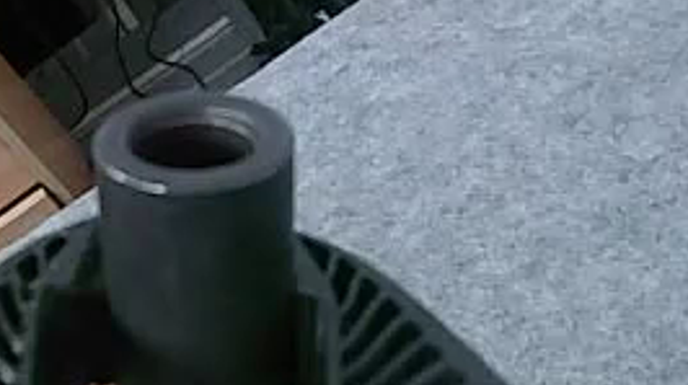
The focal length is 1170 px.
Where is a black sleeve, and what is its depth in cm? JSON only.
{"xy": [197, 280], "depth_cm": 11.4}
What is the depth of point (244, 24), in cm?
158.1
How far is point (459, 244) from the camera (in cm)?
42.8
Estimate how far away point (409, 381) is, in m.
0.104
